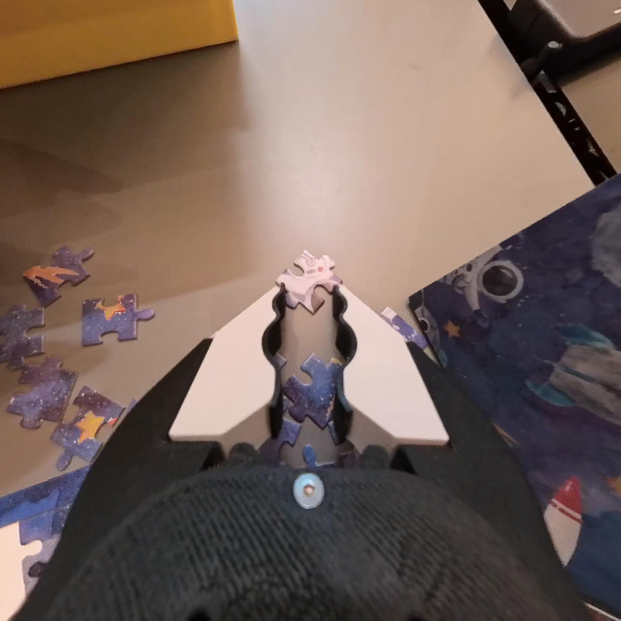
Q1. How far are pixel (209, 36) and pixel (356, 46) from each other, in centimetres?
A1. Straight line: 10.8 cm.

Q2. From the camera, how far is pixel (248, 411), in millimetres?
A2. Its depth is about 68 mm.

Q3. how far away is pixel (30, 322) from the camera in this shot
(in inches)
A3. Estimated at 6.1 in.

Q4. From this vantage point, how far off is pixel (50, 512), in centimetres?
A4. Maybe 13.3 cm.

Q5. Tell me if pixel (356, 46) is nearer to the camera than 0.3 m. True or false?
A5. true

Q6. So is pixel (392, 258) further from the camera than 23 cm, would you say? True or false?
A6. false

